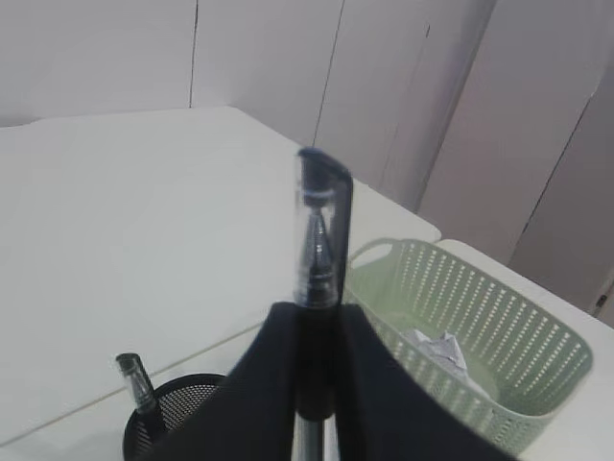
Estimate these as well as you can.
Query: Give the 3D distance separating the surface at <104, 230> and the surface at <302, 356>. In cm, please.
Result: around 52 centimetres
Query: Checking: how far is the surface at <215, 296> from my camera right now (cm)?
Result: around 51 centimetres
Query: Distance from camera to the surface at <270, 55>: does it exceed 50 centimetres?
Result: yes
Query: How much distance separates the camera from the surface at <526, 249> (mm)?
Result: around 1582 millimetres
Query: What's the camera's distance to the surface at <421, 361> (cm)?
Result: around 37 centimetres
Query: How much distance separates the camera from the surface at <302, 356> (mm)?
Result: around 111 millimetres
